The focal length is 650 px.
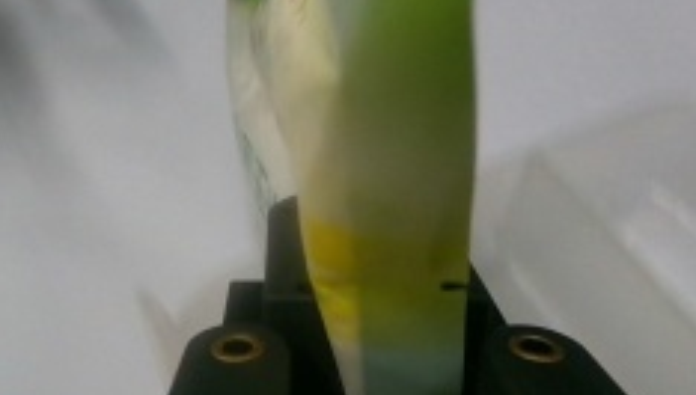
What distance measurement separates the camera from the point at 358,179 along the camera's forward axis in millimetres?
63

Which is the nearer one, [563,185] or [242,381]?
[242,381]

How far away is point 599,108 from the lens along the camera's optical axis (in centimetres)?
34.2

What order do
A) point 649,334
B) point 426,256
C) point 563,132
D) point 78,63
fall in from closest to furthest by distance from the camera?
point 426,256
point 649,334
point 563,132
point 78,63

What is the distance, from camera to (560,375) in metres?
0.071

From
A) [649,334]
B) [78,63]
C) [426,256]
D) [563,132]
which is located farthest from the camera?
[78,63]

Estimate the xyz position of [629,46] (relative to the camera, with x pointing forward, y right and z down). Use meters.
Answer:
(0.373, 0.153, -0.083)

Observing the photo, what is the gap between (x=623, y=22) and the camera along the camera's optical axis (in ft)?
1.266

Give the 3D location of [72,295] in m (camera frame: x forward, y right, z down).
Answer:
(0.273, -0.121, 0.043)

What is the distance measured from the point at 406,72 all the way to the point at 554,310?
229 millimetres

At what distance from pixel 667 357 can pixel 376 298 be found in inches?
8.73

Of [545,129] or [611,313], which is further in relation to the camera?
[545,129]

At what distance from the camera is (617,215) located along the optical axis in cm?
29.8

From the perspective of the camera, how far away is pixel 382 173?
0.062m

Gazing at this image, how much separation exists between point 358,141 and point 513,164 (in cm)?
20.7

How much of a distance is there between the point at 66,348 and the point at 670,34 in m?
0.353

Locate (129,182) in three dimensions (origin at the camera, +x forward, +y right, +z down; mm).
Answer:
(314, -109, -7)

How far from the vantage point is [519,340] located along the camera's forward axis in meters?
0.077

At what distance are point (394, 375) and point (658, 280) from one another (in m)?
0.240

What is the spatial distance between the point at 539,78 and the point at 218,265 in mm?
198

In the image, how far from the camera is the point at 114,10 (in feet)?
1.330

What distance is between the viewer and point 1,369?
25.1 centimetres

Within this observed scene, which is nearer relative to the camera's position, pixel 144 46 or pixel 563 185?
pixel 563 185
